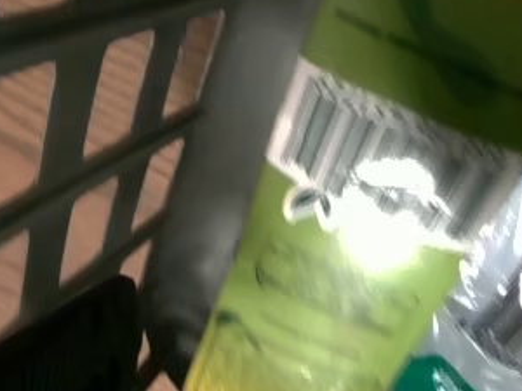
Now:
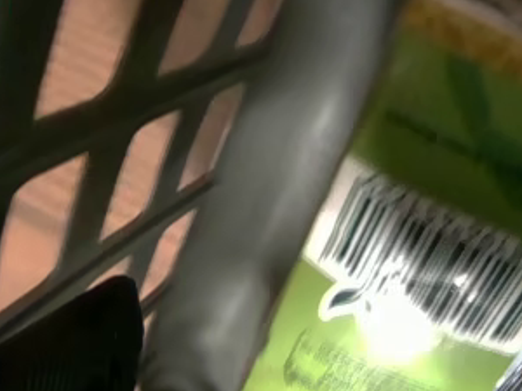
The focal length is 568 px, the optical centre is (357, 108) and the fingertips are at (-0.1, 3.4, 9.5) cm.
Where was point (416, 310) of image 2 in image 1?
[372, 209]
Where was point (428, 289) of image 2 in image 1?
[382, 187]
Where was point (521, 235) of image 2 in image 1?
[466, 131]
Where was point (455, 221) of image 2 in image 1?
[402, 118]
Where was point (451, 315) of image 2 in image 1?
[405, 214]
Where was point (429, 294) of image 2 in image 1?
[383, 193]
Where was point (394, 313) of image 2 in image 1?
[351, 213]
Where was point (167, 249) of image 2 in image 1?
[157, 181]
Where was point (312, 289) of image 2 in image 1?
[275, 191]
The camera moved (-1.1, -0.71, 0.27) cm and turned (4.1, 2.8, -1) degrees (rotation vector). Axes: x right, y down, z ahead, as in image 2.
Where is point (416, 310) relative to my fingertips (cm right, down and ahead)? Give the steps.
In image 1: (372, 209)
Lens distortion: small
With the camera's turn undone = (372, 209) rotated by (-4.1, -2.8, 1) degrees = (342, 252)
Parallax in x = 342 - 416 = -74 px
Pixels from centre = 342 - 357 = -15 px
Depth = (focal length × move right - pixels from centre × move ahead) / parallax = (568 × (-1.1) - (-15) × 0.27) / (-74) = (-624.8 - (-4.05)) / (-74) = -620.75 / (-74) = 8.4 cm
Right of the camera = (x - centre x) × depth / focal length = (416 - 357) × 8.4 / 568 = 0.9 cm
Down from the camera = (y - centre y) × depth / focal length = (310 - 108) × 8.4 / 568 = 3.0 cm
Offset = (right, down, depth) - fingertips = (0.9, 3.0, 8.4) - (-0.1, 3.4, 9.5) = (1.0, -0.4, -1.1) cm
Between the fingers? yes
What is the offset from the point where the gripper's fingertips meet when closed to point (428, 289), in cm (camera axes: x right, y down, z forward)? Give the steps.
In image 1: (382, 187)
Lens distortion: small
With the camera's turn undone = (382, 187) rotated by (-4.1, -2.8, 1) degrees = (353, 229)
Parallax in x = 353 - 428 = -75 px
Pixels from centre = 353 - 357 = -4 px
Depth = (focal length × move right - pixels from centre × move ahead) / parallax = (568 × (-1.1) - (-4) × 0.27) / (-75) = (-624.8 - (-1.08)) / (-75) = -623.72 / (-75) = 8.3 cm
Right of the camera = (x - centre x) × depth / focal length = (428 - 357) × 8.3 / 568 = 1.0 cm
Down from the camera = (y - centre y) × depth / focal length = (289 - 108) × 8.3 / 568 = 2.6 cm
Offset = (right, down, depth) - fingertips = (1.0, 2.6, 8.3) - (-0.1, 3.4, 9.5) = (1.1, -0.8, -1.2) cm
Between the fingers? maybe
